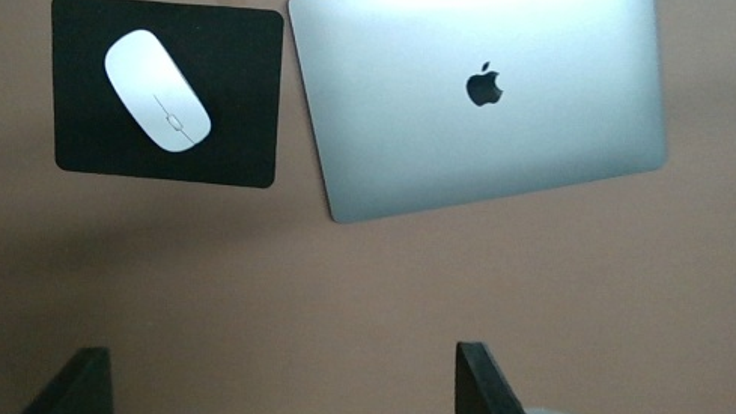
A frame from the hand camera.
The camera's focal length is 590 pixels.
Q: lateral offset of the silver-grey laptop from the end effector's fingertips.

0.155m to the right

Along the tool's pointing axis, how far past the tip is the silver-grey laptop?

~0.350m

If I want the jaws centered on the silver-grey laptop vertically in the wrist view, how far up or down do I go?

0.084m up

